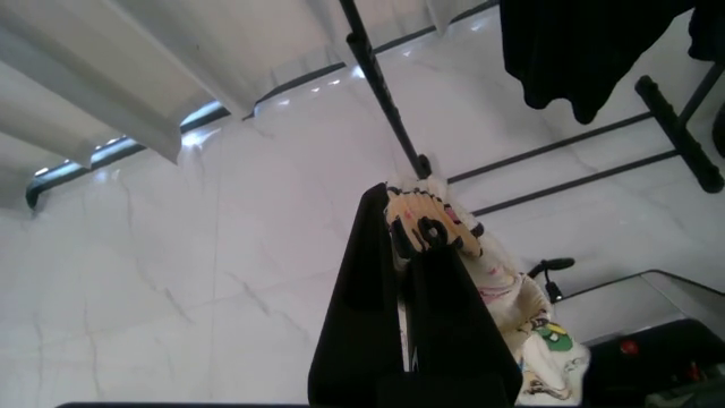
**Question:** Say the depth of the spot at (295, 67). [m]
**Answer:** Estimated at 1.64 meters.

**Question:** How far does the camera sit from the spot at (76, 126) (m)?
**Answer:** Close to 1.74 meters.

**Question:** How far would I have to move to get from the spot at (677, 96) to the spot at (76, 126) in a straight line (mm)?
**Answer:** Just about 2390 millimeters.

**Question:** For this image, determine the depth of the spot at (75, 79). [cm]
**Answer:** About 138 centimeters from the camera.

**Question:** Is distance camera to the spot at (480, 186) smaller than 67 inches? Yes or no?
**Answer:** Yes

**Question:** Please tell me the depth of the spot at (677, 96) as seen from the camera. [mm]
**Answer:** 1112 millimeters, roughly.

